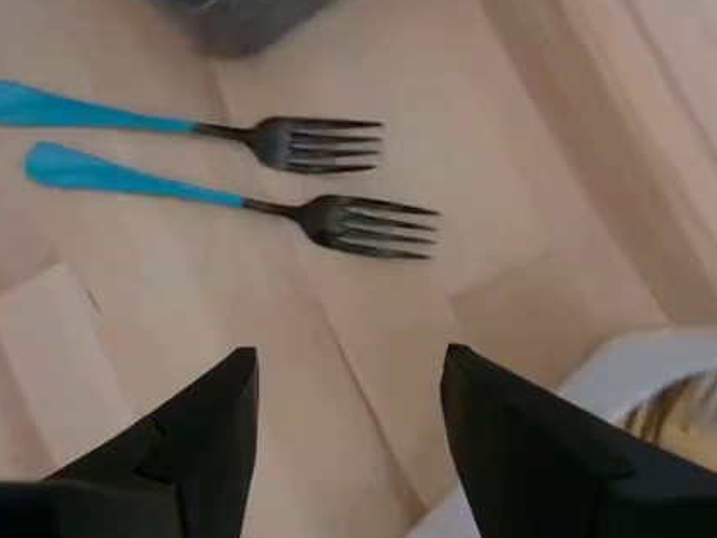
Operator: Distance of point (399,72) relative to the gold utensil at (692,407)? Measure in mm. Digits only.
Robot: 165
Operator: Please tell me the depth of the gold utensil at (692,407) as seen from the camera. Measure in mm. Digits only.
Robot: 204
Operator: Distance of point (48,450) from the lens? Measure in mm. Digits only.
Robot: 227
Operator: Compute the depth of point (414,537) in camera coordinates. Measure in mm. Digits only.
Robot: 225
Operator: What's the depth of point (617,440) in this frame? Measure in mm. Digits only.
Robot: 73
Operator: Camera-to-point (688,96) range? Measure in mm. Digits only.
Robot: 230
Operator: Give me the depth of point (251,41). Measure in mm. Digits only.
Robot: 228
